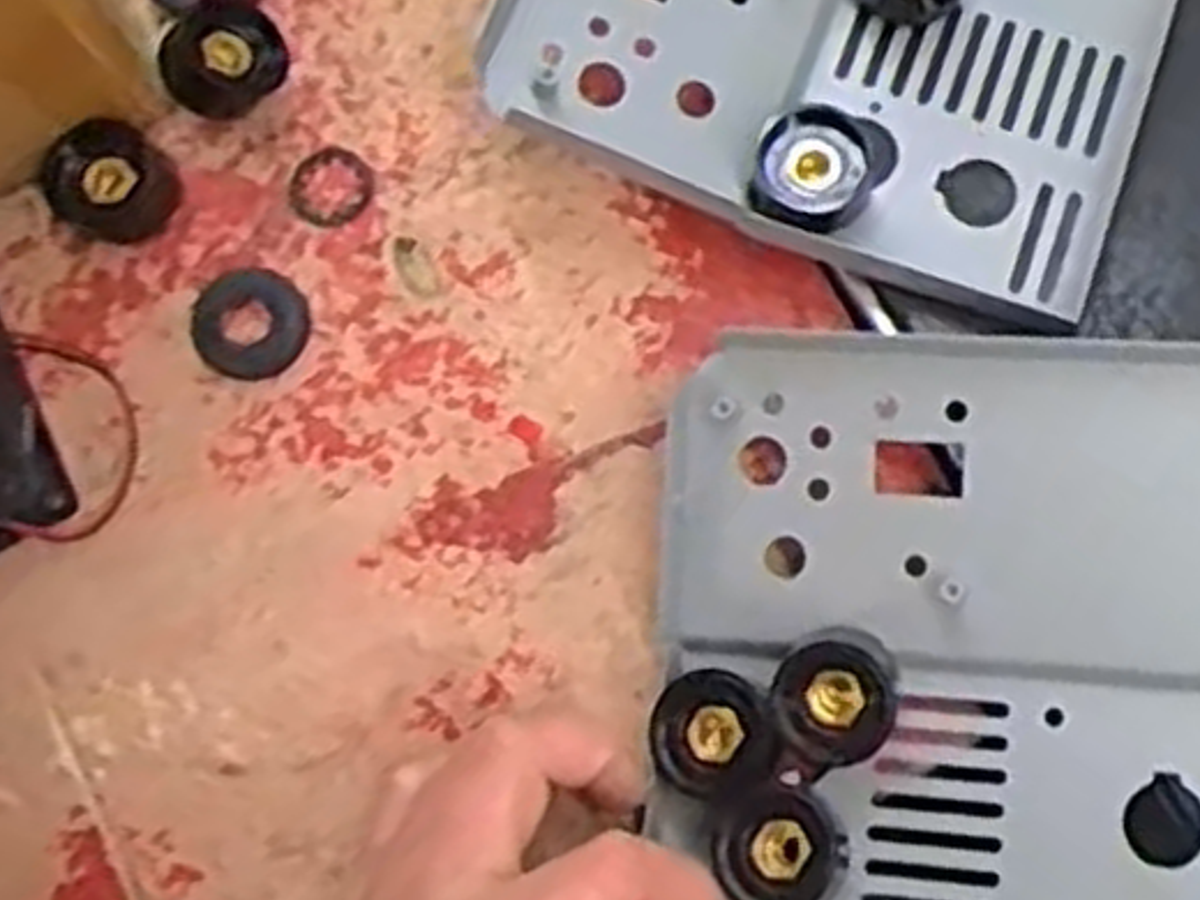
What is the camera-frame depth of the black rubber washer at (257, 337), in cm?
45.3
